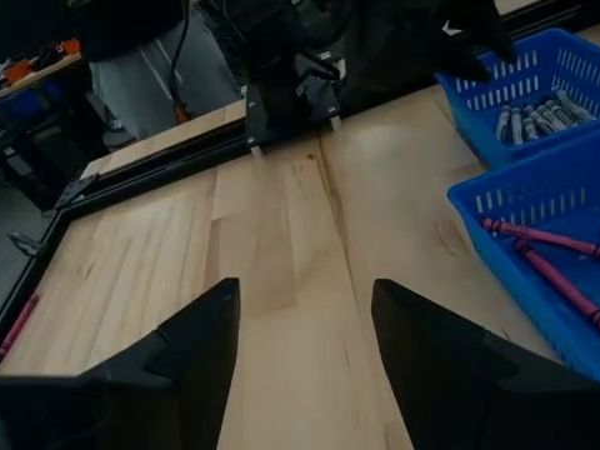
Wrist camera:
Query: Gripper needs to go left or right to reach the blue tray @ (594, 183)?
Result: For alignment with the blue tray @ (594, 183), the direction of travel is right.
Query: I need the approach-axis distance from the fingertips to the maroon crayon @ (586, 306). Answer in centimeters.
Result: Measured along the approach axis, the fingertips are short of the maroon crayon @ (586, 306) by 10.9cm.
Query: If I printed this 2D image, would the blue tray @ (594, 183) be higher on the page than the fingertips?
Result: Yes.
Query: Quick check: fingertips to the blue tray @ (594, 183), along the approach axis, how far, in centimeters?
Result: Along the tool axis, the blue tray @ (594, 183) sits beyond the tool tip by 17.7cm.
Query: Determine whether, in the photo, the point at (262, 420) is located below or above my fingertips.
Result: The point at (262, 420) appears below the fingertips in the photo.
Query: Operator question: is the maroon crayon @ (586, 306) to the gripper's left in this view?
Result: No
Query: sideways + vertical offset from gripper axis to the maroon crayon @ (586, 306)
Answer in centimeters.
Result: The sideways and vertical offset from the gripper's axis to the maroon crayon @ (586, 306) is 17.2cm right and 6.8cm down.
